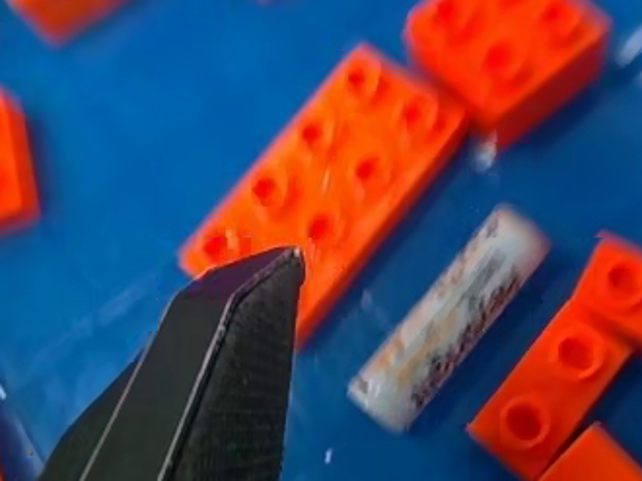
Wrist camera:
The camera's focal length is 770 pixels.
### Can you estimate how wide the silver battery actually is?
0.014 m

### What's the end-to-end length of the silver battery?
0.050 m

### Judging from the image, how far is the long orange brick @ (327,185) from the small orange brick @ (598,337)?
0.063 m

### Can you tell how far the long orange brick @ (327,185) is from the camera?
0.163 m

